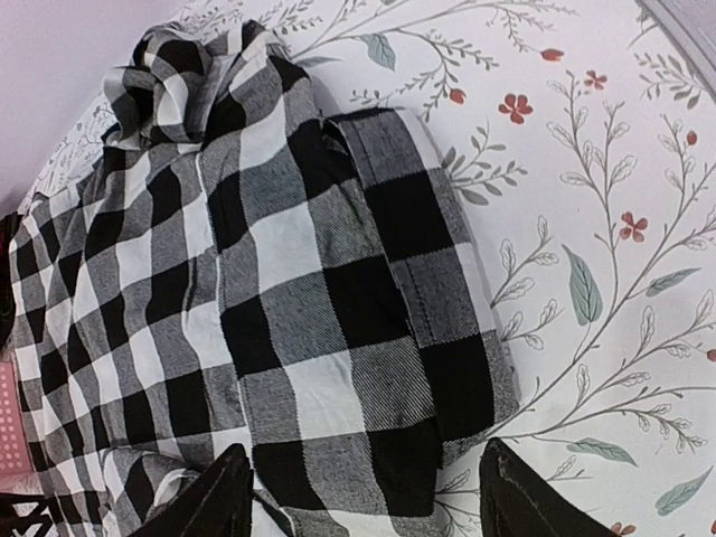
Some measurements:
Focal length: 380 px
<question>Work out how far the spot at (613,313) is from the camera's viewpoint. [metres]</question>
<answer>0.135 meters</answer>
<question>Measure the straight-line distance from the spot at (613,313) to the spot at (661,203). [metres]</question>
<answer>0.055 meters</answer>
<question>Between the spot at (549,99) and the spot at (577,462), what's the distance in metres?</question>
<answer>0.168 meters</answer>
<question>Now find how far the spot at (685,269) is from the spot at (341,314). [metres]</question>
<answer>0.157 meters</answer>
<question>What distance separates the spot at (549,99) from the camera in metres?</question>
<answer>0.157 meters</answer>
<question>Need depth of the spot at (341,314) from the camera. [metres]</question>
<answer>0.172 meters</answer>
